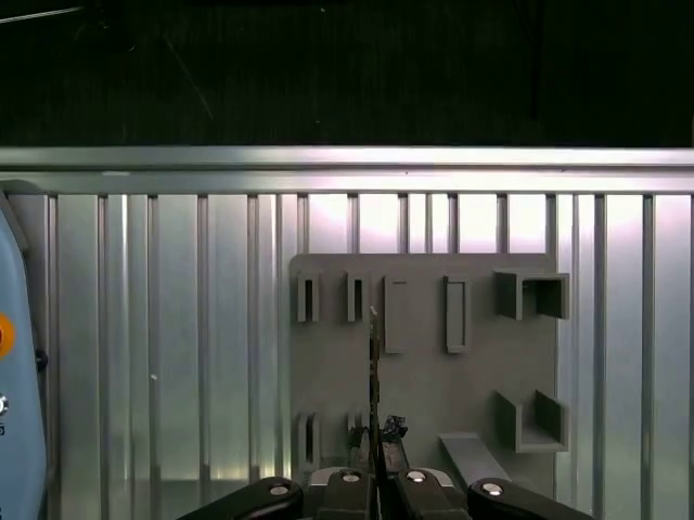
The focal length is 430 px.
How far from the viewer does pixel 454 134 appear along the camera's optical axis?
44.81 inches

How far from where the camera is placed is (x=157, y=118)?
112.8cm

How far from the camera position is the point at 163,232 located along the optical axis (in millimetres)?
337

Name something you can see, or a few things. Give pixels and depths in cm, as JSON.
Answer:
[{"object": "grey tray", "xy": [434, 379], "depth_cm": 33.5}]

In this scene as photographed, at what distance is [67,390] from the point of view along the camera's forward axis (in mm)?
337

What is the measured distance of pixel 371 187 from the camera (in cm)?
33.8

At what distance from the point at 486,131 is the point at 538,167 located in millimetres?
872

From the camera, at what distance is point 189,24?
1.130 meters

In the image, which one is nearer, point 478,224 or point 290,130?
point 478,224

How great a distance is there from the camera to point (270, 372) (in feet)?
1.113

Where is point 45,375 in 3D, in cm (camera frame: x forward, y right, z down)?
(33.5, -23.9, 8.8)

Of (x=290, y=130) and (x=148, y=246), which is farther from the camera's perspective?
(x=290, y=130)

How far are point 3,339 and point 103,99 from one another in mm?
1047

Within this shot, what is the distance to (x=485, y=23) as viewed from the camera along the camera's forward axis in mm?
1147

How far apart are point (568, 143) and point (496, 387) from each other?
3.377ft

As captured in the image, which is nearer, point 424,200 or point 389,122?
point 424,200

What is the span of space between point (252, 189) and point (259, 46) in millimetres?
967

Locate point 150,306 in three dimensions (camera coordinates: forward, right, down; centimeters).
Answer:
(33.9, -15.6, 3.3)
